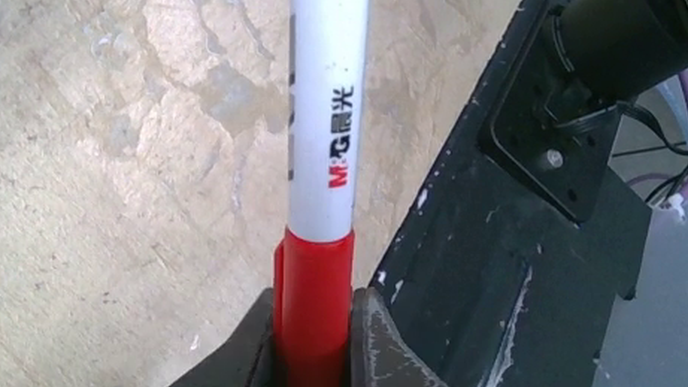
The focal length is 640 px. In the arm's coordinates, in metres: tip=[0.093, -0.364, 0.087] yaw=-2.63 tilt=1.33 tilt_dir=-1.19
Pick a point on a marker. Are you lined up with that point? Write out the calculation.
Marker: at (321, 229)
Going straight down, the gripper lands at: (221, 357)
Error right in the image ≈ -0.026 m (measured parallel to the ground, though from here the point appears right of the landing spot)
Error up in the image ≈ -0.006 m (measured parallel to the ground, though from here the point appears above the landing spot)
Image right, in the arm's axes = (cos(yaw), sin(yaw)) = (cos(-2.63), sin(-2.63)) = (-0.872, -0.490)
Image up, in the arm's axes = (-sin(yaw), cos(yaw)) = (0.490, -0.872)
Move = error right × image right + error up × image up = -0.026 × (-0.872, -0.490) + (-0.006) × (0.490, -0.872) = (0.020, 0.018) m
Target = tip + move = (0.093, -0.364) + (0.020, 0.018) = (0.113, -0.346) m
Distance to move = √(0.020² + 0.018²) = 0.027 m
Lined up (within 0.02 m)? 0.027 ≥ 0.02, so no
